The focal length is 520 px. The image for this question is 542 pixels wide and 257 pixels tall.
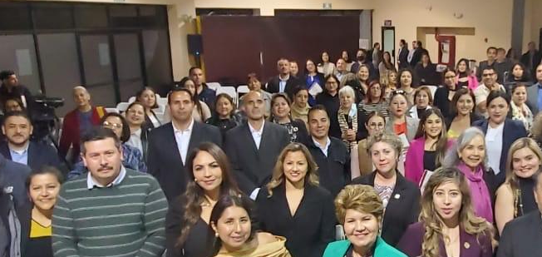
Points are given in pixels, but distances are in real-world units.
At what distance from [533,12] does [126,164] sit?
11079 mm

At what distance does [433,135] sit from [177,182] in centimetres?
202

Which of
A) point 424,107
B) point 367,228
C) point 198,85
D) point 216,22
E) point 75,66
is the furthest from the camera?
point 216,22

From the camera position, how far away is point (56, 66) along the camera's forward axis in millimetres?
9653

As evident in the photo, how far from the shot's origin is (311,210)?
9.43 ft

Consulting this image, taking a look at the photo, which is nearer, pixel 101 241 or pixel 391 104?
pixel 101 241

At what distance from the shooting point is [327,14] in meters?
14.6

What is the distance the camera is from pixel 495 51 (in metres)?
10.4

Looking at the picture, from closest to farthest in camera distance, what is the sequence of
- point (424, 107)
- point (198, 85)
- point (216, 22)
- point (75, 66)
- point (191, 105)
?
1. point (191, 105)
2. point (424, 107)
3. point (198, 85)
4. point (75, 66)
5. point (216, 22)

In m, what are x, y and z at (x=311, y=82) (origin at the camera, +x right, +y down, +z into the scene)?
(0.76, -0.76, 8.71)

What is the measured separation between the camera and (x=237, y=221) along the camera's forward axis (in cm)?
237

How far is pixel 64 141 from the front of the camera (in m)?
5.58

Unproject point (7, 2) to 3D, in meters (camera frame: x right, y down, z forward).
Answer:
(-3.79, -1.86, 8.63)

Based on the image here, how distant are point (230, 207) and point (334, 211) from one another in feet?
2.53

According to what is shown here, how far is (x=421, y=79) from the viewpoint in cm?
1130

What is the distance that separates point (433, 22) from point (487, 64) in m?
4.42

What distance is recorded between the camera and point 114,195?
278 cm

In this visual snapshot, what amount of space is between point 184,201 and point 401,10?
13.5 meters

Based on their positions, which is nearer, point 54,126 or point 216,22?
point 54,126

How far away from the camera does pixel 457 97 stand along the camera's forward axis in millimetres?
4620

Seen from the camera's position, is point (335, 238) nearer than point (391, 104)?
Yes

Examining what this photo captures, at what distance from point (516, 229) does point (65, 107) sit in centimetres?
909

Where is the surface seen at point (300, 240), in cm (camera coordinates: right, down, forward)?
(19, 64, 289)
